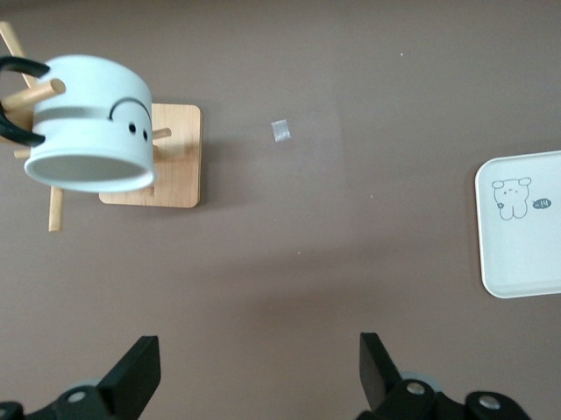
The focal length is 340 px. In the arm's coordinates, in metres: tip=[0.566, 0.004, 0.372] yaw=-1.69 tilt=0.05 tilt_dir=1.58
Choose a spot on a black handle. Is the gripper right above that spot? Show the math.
Black handle: at (9, 131)
Spot straight below the gripper: (289, 230)
Error right in the image ≈ -0.179 m
Error up in the image ≈ 0.115 m
Image right, in the arm's axes = (cos(yaw), sin(yaw)) = (cos(-1.69), sin(-1.69)) = (-0.119, -0.993)
Image up, in the arm's axes = (-sin(yaw), cos(yaw)) = (0.993, -0.119)
Move = error right * image right + error up * image up = -0.179 * (-0.119, -0.993) + 0.115 * (0.993, -0.119) = (0.135, 0.164) m
New position = tip + move = (0.566, 0.004) + (0.135, 0.164) = (0.701, 0.168) m
Length of the move = sqrt(0.135^2 + 0.164^2) = 0.212 m
Lined up (within 0.02 m)? 0.212 >= 0.02, so no
